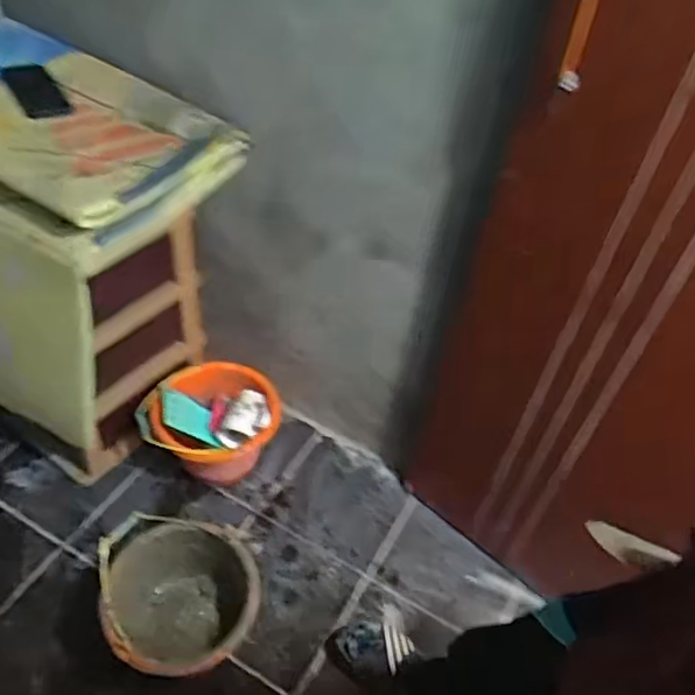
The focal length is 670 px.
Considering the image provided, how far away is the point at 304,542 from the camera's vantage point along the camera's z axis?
5.034 feet

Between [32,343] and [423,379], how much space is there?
2.285ft

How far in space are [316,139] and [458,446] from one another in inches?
26.08

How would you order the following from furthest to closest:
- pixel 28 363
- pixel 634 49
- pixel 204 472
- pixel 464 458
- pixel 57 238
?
pixel 204 472, pixel 464 458, pixel 28 363, pixel 57 238, pixel 634 49

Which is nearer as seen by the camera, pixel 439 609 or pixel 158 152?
pixel 158 152

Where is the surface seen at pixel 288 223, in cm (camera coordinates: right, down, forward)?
(-12.6, -26.5, 143.7)

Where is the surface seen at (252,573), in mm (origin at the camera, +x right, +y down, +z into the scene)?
(-184, 437, 1304)

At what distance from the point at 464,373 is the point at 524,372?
0.372ft

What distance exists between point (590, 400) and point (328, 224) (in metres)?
0.590

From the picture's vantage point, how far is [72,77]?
3.902ft

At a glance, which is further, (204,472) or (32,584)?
(204,472)

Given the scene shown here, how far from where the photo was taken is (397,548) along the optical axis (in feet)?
5.137

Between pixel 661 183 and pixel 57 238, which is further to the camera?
pixel 57 238

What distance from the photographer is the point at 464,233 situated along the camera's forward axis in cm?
110.8

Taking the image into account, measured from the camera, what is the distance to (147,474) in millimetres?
1609

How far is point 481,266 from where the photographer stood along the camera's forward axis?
1.158m

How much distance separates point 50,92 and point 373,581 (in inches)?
46.04

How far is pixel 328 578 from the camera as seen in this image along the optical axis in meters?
1.485

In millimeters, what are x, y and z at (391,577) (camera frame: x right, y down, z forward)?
(97, 513, 1500)

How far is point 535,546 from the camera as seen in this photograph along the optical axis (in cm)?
132.8

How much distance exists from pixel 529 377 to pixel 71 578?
3.388 ft

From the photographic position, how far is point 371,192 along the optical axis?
1.294 meters

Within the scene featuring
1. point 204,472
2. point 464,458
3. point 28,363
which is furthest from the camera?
point 204,472
